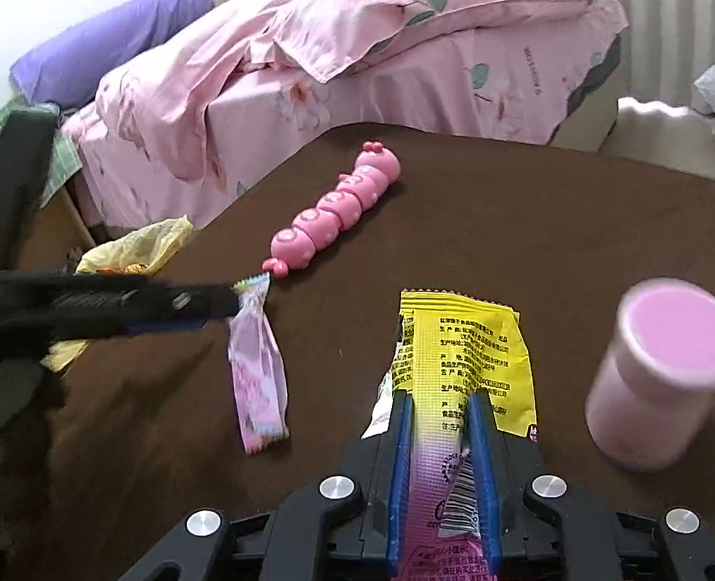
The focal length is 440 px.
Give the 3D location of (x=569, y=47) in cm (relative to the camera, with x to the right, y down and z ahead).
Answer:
(43.0, -53.2, 75.1)

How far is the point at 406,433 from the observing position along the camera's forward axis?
0.325ft

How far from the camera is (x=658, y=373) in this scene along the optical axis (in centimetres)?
11.4

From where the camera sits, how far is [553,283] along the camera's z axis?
237mm

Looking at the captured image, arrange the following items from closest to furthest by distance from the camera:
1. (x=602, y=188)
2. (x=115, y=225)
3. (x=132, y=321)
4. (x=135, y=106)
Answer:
(x=132, y=321) < (x=602, y=188) < (x=135, y=106) < (x=115, y=225)

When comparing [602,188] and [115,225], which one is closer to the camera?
[602,188]

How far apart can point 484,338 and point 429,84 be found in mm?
422

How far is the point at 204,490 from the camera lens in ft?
0.621

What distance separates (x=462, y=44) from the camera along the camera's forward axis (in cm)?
48.2

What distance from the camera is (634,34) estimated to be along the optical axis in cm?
141.9

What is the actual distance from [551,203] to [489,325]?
19.8 cm

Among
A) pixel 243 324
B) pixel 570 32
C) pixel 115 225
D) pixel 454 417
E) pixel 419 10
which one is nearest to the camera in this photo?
pixel 454 417

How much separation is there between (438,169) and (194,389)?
262mm

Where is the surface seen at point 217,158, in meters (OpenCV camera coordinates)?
(-0.261, -0.234, 0.741)

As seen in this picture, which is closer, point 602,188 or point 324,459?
point 324,459

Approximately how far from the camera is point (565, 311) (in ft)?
0.719

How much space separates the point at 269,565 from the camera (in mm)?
59

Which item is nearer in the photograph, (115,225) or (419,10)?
(419,10)

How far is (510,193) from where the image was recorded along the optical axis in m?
0.313

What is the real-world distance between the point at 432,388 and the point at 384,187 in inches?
9.43

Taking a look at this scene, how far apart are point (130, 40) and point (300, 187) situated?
204.0cm

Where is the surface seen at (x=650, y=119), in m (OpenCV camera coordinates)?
(1.239, -0.769, 1.477)

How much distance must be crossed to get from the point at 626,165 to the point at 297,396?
32.4 centimetres
